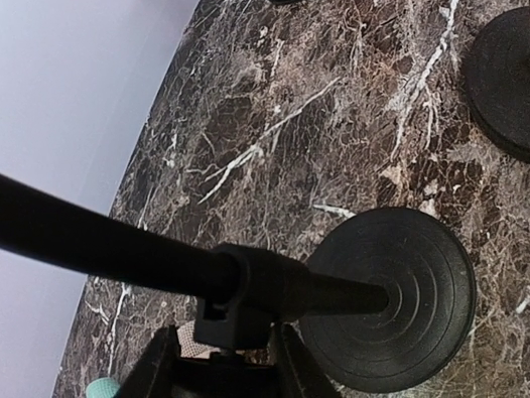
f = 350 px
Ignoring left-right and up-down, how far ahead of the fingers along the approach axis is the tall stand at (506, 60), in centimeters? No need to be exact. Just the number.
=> 10
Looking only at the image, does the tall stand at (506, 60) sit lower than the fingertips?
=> no
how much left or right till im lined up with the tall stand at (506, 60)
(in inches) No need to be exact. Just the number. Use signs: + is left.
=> -7
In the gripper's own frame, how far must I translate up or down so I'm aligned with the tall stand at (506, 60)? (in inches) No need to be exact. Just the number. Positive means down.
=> -3
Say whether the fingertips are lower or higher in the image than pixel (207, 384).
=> higher
